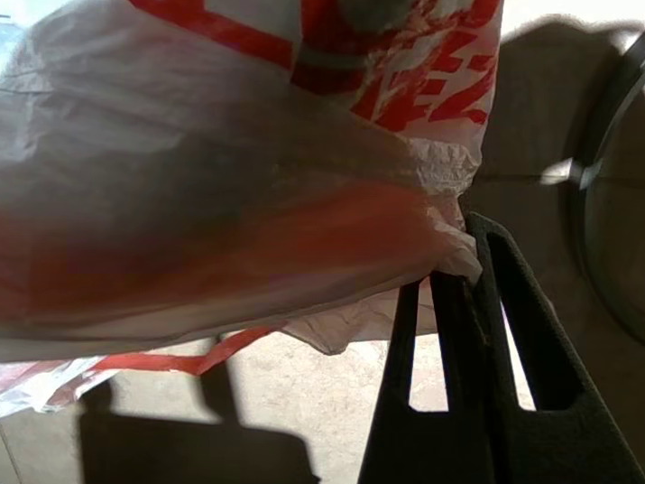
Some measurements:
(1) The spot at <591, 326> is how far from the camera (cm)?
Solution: Close to 37.8 cm.
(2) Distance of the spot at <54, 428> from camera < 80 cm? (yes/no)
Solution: yes
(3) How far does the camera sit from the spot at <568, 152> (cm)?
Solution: Roughly 33.0 cm from the viewpoint.
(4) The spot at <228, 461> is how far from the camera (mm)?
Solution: 481 mm or so.
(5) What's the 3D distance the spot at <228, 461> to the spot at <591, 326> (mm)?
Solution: Close to 302 mm.
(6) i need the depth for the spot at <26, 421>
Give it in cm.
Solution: Depth: 49.2 cm.
